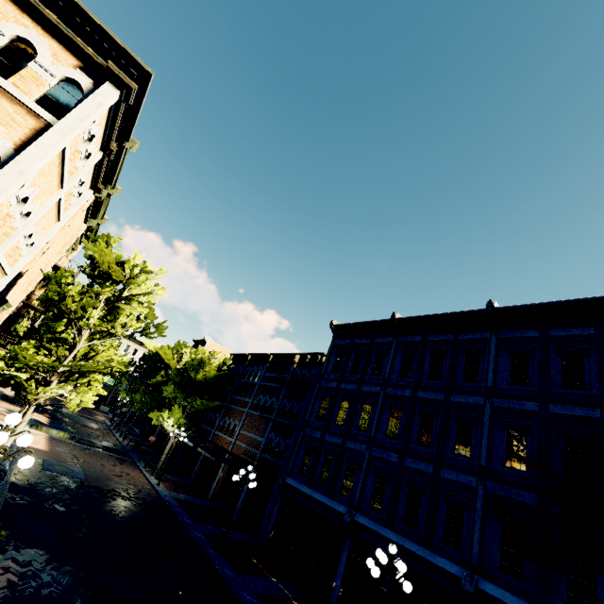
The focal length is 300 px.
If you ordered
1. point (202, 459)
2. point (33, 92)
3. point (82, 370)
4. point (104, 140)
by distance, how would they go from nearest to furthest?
point (33, 92) → point (104, 140) → point (82, 370) → point (202, 459)

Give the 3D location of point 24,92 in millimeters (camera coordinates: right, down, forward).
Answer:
(-5889, -4449, 6398)

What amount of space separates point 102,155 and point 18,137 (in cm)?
399

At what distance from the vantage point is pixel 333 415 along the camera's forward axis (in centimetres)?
1747

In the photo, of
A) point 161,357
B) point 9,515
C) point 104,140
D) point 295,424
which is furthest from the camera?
point 161,357

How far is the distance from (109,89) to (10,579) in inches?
487

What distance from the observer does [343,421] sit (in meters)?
16.8

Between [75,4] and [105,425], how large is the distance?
4188cm

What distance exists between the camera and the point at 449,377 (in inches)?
535

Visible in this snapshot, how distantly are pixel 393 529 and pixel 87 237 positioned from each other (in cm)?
2761

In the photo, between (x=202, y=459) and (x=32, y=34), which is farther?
(x=202, y=459)

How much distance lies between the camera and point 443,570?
1001 cm

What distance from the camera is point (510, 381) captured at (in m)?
12.0

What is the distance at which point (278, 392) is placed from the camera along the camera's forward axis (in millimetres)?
24016

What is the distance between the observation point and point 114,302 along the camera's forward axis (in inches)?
637

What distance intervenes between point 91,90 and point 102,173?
4719mm

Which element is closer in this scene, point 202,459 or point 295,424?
point 295,424

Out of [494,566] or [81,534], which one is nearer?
[494,566]

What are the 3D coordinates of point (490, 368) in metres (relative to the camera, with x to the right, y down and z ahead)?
(7.86, 2.78, 12.60)

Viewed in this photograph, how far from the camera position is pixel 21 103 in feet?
20.8

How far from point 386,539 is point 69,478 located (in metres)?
15.7

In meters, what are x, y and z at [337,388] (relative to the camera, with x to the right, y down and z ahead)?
(2.13, 5.20, 18.17)

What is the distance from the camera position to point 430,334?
51.2 feet
